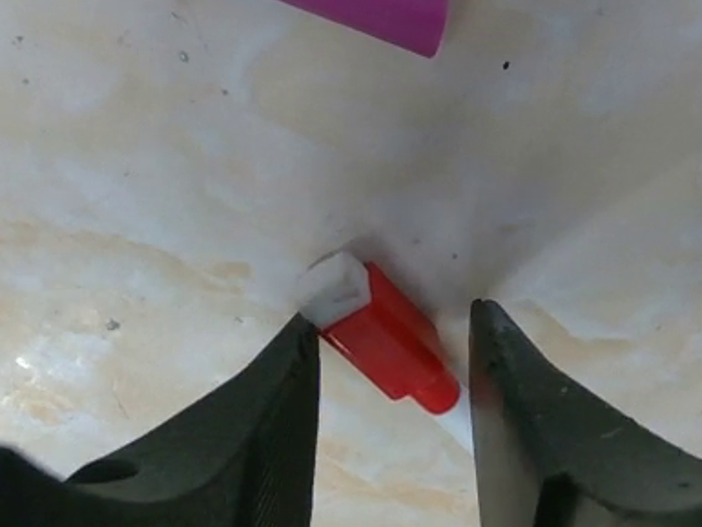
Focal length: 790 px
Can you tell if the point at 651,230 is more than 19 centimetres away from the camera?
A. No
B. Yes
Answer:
A.
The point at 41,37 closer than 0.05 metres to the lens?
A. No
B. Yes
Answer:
A.
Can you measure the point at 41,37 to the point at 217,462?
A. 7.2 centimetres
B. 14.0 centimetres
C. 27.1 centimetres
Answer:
A.
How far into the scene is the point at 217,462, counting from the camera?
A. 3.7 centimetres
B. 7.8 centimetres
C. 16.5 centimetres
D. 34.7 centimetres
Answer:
B.
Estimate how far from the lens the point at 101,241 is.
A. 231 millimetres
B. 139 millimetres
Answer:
B.
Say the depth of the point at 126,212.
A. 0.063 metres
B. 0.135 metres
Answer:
B.
